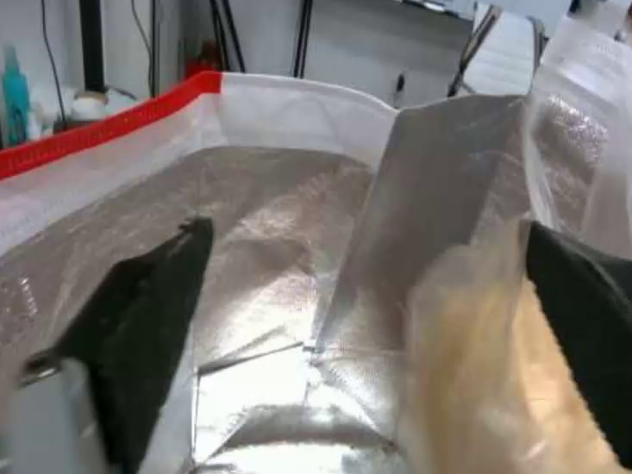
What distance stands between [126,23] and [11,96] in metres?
0.840

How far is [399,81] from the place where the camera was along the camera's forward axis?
3055mm

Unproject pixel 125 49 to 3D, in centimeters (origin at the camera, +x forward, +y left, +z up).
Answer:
(161.2, 71.0, 52.7)

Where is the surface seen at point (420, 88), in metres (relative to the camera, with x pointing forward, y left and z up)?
(3.086, -0.777, 0.829)

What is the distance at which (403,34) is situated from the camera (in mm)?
2908

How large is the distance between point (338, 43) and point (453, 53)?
2.751 ft

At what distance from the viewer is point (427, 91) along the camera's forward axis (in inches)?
120.58

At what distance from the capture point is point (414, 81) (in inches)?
120.56

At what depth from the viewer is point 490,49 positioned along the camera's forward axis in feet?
7.306

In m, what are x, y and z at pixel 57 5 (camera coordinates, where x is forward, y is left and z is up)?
(1.091, 0.649, 0.437)

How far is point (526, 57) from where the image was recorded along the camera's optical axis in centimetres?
236.6

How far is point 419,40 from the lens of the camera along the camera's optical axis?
9.628ft

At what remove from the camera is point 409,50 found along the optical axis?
2965mm

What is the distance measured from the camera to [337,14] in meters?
2.816
